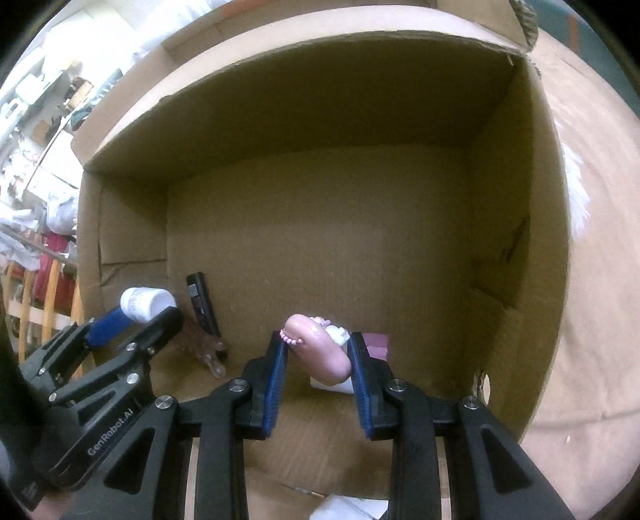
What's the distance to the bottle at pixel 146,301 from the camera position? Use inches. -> ~5.1 inches
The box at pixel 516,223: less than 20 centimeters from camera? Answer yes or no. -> yes
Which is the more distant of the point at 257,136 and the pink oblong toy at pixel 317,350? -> the point at 257,136
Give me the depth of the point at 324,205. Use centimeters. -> ~16.9 centimeters
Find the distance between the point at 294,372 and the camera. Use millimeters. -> ~182 millimeters
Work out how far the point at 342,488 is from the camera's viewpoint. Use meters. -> ~0.083 meters
